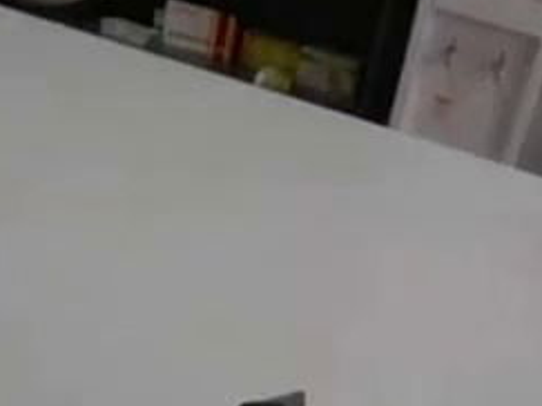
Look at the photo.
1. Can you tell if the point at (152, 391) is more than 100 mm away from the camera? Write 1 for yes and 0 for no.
1
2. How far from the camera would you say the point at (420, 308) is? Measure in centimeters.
Approximately 40.1 cm
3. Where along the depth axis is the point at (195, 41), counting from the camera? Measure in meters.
Approximately 1.987 m
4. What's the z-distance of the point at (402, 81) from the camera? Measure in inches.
Approximately 62.3 in
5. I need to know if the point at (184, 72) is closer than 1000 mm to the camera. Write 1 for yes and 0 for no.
1
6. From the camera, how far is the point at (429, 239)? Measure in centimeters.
Approximately 48.1 cm
